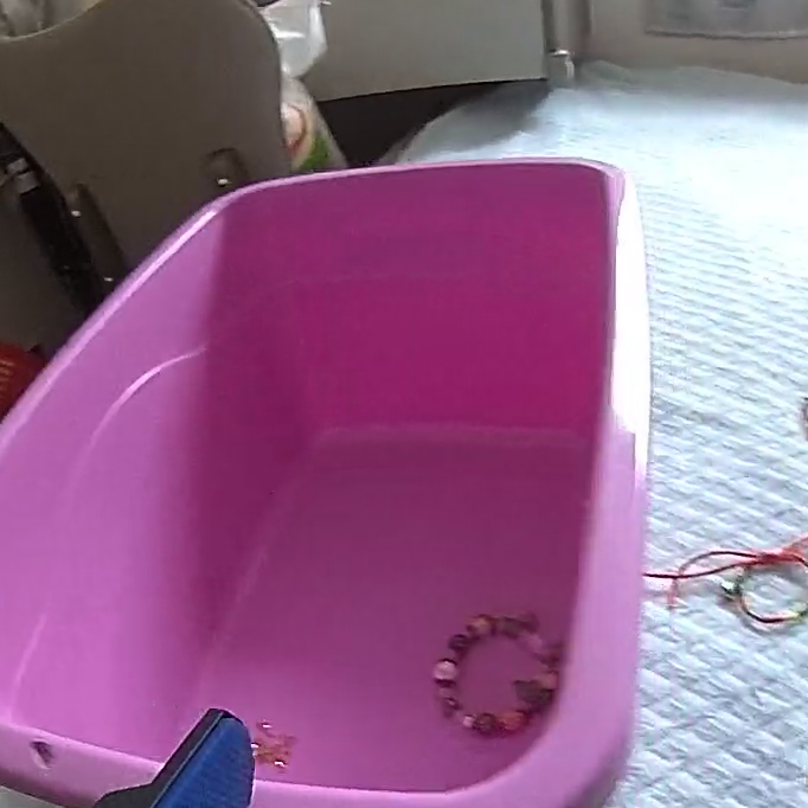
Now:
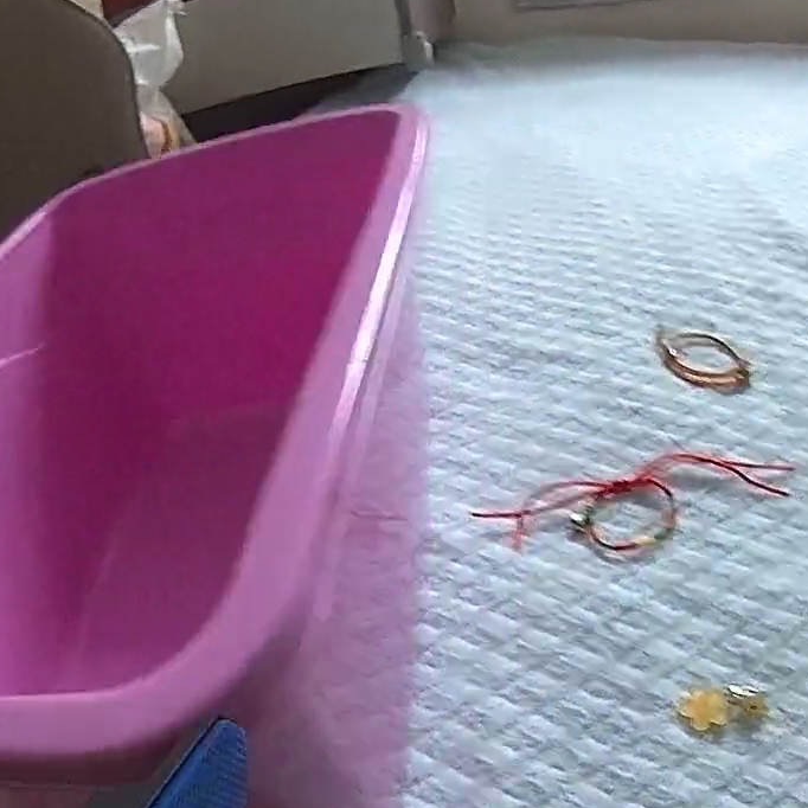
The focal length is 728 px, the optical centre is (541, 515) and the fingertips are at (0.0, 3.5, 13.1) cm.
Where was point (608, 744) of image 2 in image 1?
[747, 805]
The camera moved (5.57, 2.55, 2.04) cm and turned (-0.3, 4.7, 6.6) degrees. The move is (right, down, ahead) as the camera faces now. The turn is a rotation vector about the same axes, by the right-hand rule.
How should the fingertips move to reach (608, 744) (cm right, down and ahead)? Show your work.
In image 1: (747, 805)
Lens distortion: too large to triangulate
Depth by eye ~ 29.5 cm
Right of the camera ~ 2.8 cm
Down from the camera ~ 9.7 cm
Offset = (right, down, depth) - fingertips = (2.8, 9.7, 29.5) - (0.0, 3.5, 13.1) = (2.8, 6.2, 16.4) cm
If I closed now, would that point be between the fingertips? no
